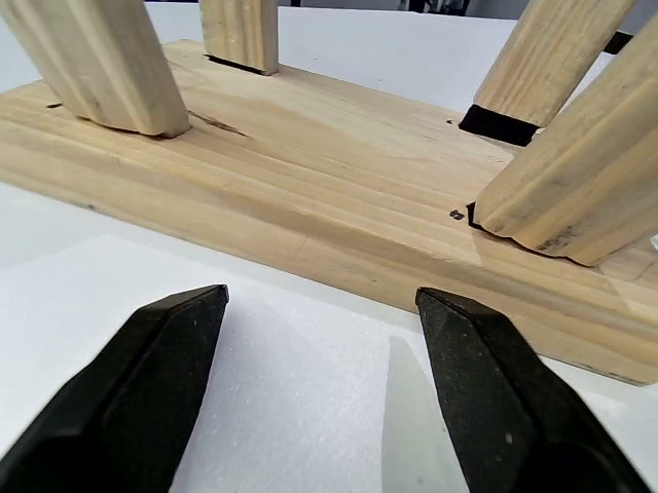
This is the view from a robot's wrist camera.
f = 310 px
Between pixel (460, 143) and pixel (621, 66), the one closer to the camera is pixel (621, 66).
Out of pixel (259, 261) and pixel (191, 473), the one further from the camera is pixel (259, 261).
From the lens, pixel (328, 444) is about 8.3 centimetres away.
The photo places pixel (194, 71) at a depth of 16.7 centimetres.
Pixel (471, 265) appears at a camera distance of 9.5 centimetres.
